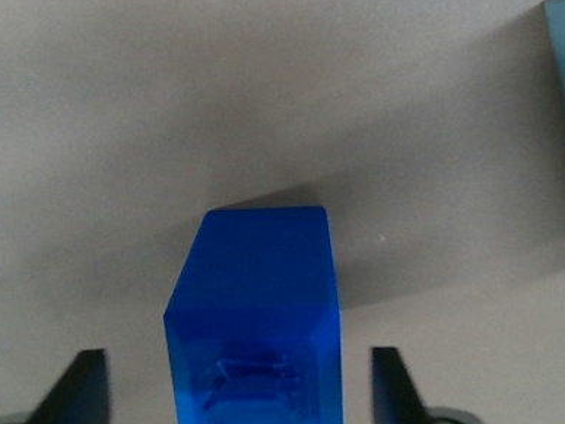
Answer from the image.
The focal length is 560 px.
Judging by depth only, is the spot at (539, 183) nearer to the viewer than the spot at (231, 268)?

No.

